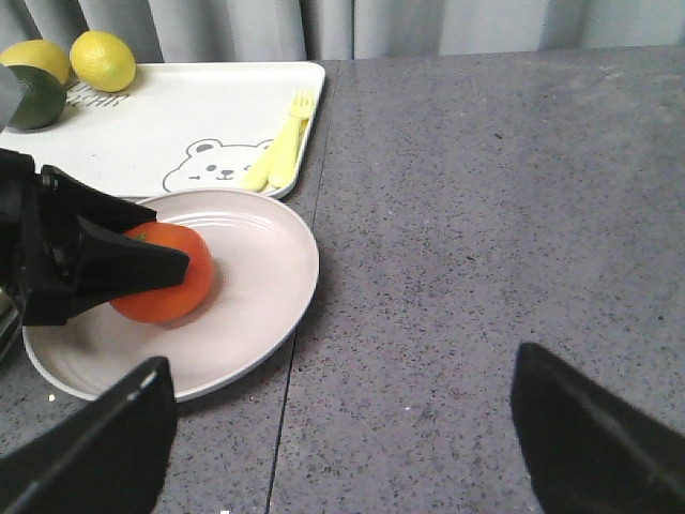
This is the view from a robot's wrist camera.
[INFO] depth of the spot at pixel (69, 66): 64.4 cm
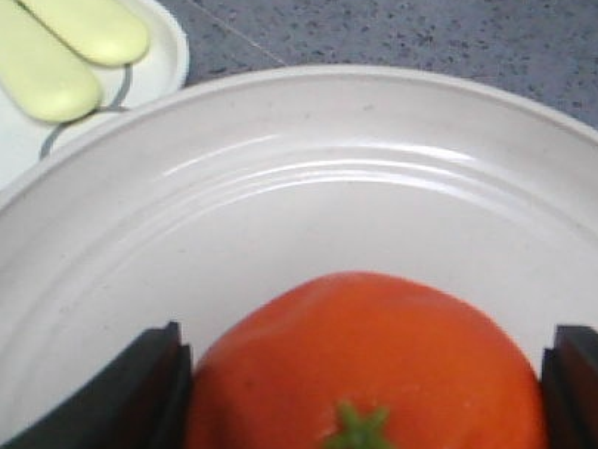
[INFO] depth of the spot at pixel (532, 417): 10.4 cm
